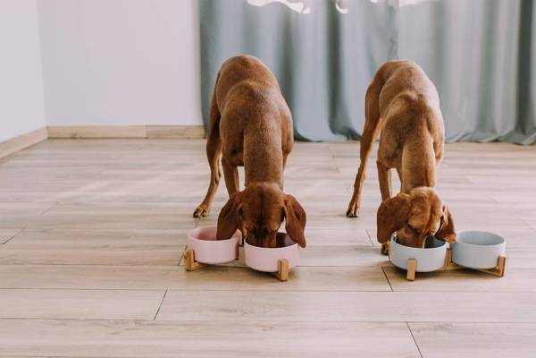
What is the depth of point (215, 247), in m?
2.037
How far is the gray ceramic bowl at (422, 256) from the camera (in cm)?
198.1
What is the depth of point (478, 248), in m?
2.014
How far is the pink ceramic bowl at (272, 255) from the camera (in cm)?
196.4
